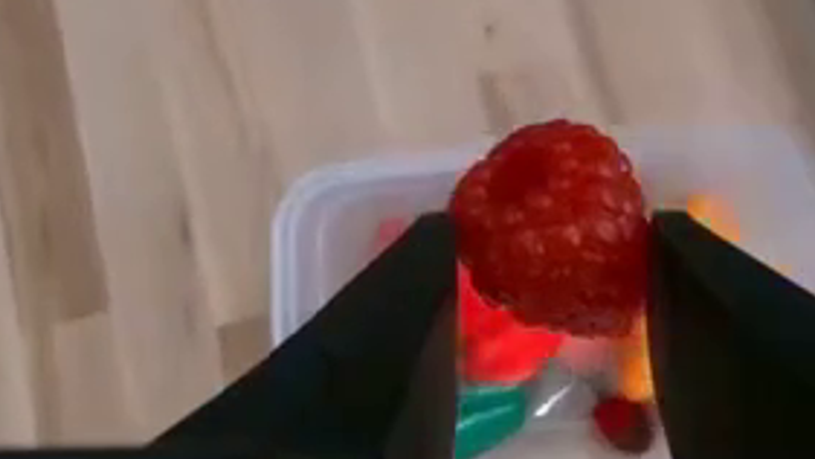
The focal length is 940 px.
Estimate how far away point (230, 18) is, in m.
0.42
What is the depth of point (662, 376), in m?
0.10
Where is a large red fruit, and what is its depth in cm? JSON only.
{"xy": [549, 210], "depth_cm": 10.5}
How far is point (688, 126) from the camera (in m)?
0.38
